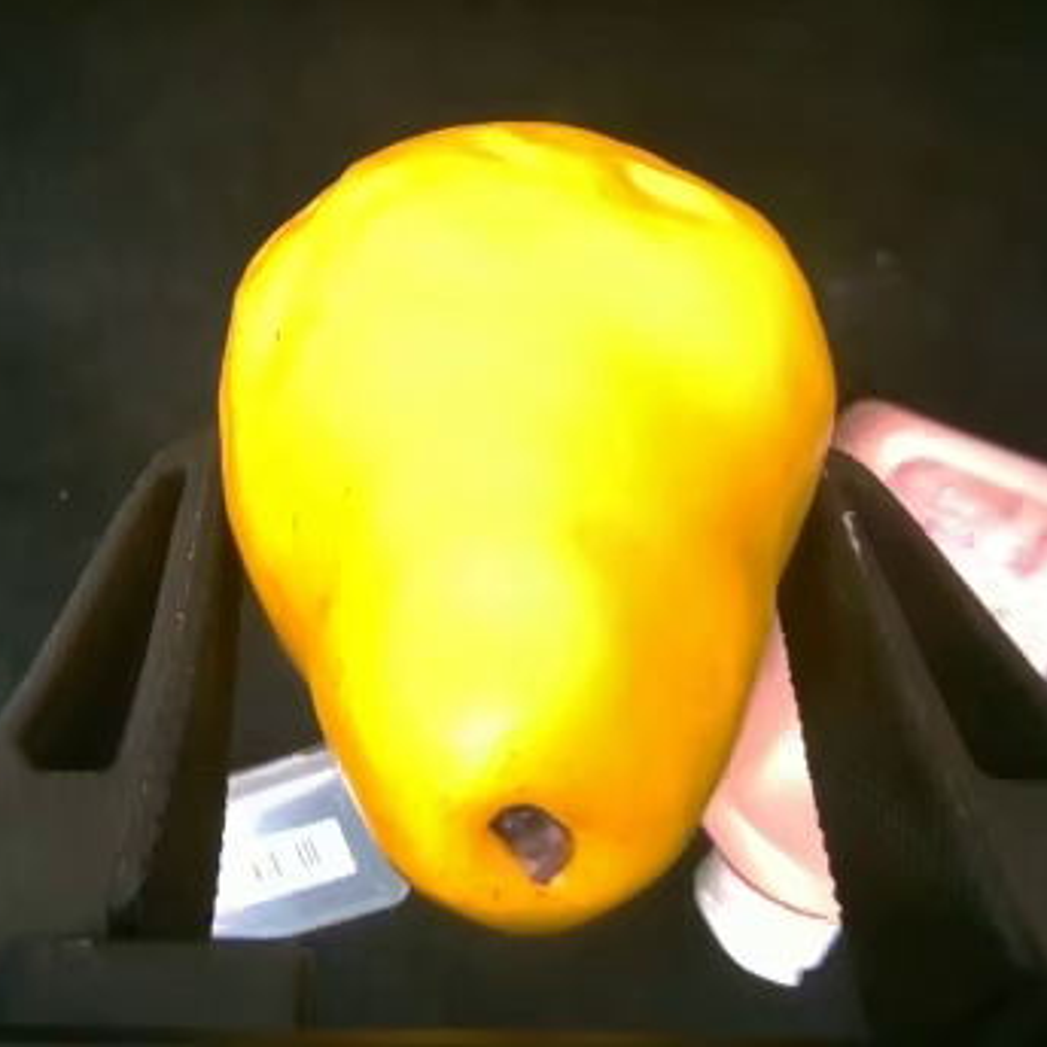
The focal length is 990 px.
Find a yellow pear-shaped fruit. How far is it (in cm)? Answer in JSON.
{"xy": [531, 391], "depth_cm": 8.5}
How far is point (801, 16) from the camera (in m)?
0.169
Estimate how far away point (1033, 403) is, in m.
0.183
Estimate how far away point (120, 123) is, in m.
0.182
